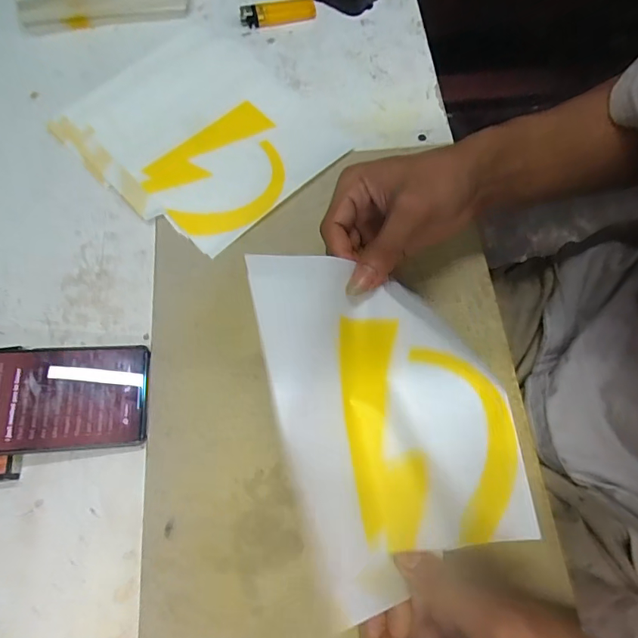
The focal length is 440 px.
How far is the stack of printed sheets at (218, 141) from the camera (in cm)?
42.2
